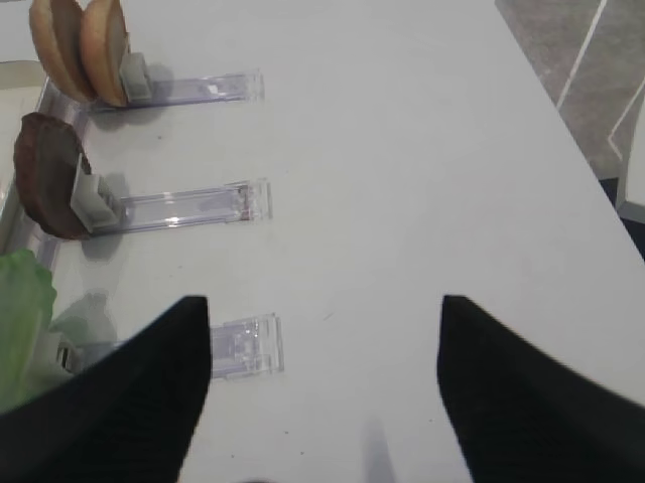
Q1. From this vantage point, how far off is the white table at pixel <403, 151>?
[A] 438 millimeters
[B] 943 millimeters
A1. [A]

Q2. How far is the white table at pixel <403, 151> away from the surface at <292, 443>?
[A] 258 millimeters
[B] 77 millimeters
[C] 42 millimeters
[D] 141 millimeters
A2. [A]

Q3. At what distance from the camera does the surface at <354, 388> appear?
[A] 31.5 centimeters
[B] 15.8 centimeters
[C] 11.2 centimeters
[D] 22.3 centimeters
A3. [A]

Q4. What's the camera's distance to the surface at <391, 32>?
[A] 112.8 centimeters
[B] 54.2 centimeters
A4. [B]

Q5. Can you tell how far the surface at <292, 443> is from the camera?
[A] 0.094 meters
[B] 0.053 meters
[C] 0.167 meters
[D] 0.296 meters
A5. [D]

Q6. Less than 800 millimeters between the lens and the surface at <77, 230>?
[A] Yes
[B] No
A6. [A]

